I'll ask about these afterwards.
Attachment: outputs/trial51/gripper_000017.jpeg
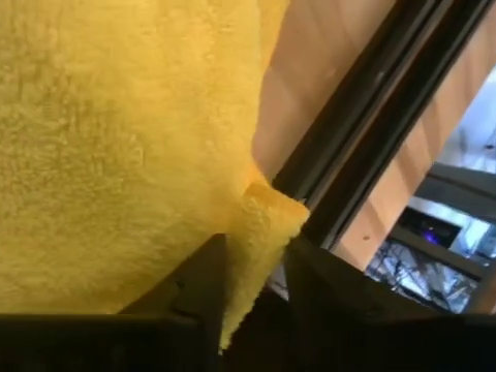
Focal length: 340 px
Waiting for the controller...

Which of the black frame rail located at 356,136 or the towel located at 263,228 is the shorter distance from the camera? The towel.
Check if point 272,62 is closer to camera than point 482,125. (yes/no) Yes.
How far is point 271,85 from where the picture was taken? 18 centimeters.
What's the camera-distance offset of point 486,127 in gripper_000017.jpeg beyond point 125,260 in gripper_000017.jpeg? 296 centimeters.
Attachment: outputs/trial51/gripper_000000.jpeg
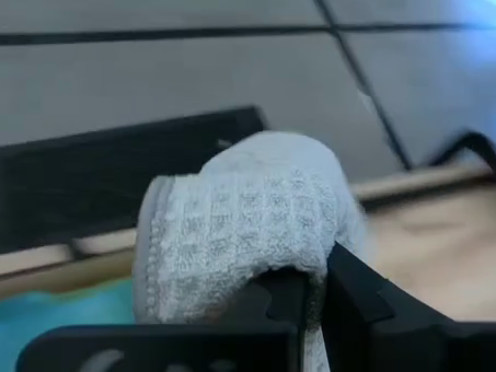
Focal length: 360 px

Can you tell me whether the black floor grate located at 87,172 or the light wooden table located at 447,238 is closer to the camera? The light wooden table.
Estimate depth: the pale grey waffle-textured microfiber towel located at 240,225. 8 centimeters.
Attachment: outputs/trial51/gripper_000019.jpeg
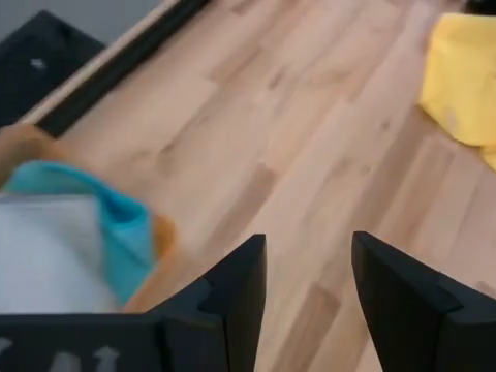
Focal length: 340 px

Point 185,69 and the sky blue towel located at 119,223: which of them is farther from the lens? Point 185,69.
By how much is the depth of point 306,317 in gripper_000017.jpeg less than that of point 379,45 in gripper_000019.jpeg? 41 centimeters.
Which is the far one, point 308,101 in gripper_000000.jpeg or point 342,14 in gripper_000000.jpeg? Point 342,14 in gripper_000000.jpeg.
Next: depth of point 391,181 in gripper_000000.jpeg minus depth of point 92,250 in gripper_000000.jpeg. 13 centimeters.
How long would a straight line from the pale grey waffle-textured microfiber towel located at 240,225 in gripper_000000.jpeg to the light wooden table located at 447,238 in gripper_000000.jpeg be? 49 centimeters.
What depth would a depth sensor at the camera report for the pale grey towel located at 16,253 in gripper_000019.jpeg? 27 centimeters.
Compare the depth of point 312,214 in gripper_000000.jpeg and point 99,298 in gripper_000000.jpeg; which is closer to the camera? Point 312,214 in gripper_000000.jpeg.
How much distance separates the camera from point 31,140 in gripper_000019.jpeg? 32 centimeters.
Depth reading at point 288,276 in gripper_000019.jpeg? 36 centimeters.
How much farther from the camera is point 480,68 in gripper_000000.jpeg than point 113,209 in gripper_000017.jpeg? 205 centimeters.
